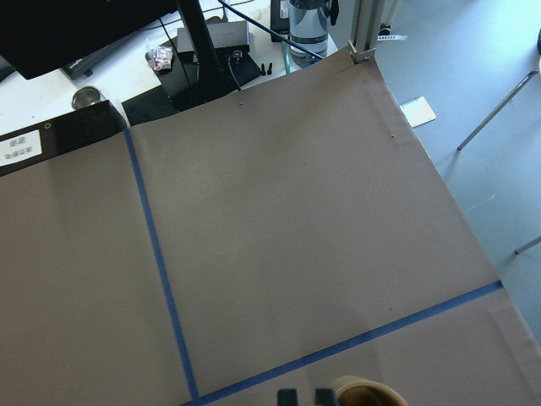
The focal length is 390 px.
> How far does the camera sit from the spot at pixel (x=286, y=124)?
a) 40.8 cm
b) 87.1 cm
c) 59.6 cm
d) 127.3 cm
c)
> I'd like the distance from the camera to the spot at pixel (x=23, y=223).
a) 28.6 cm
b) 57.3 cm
b)
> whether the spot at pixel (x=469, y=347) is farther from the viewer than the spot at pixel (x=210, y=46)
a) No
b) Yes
a)
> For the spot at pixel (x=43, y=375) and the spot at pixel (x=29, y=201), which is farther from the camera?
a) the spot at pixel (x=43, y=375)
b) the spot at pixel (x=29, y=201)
b)
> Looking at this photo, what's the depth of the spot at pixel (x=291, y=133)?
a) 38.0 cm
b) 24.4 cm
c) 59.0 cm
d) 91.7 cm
c)
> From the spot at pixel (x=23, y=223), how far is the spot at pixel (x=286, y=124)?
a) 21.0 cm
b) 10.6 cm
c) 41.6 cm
c)
